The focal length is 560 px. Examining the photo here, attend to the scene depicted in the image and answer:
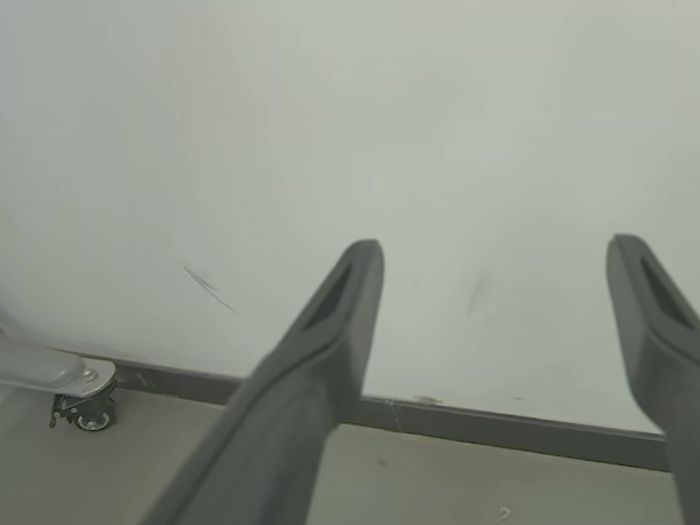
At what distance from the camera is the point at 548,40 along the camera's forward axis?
0.283 meters

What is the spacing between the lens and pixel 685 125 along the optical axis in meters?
0.278

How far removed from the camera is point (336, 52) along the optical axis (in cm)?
34.5

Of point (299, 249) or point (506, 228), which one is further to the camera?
point (299, 249)

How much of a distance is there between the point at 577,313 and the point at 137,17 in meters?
0.361

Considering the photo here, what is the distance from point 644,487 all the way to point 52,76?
58.4 cm

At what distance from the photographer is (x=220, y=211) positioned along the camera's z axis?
0.482m

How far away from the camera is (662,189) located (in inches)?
12.06

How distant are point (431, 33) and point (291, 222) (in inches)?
7.77

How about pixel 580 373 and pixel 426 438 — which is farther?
pixel 426 438

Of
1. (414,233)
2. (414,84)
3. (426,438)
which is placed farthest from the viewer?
(426,438)

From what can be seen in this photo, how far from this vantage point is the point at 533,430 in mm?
500

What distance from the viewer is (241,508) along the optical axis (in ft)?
0.224

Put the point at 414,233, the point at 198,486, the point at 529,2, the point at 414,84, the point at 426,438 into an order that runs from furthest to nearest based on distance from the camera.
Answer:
the point at 426,438
the point at 414,233
the point at 414,84
the point at 529,2
the point at 198,486

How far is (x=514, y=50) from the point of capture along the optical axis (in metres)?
0.296

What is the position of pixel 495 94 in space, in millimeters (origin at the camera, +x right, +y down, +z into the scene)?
(84, -98, 316)

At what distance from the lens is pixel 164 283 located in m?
0.578

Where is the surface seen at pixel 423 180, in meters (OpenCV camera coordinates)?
(0.050, -0.056, 0.379)

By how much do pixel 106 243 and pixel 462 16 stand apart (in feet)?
1.343

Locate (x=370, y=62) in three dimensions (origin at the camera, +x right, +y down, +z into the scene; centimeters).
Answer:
(1.2, -12.0, 34.0)

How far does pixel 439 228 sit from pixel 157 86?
0.222 metres

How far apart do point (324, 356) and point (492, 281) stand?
0.343 meters

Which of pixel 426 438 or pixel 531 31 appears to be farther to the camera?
pixel 426 438
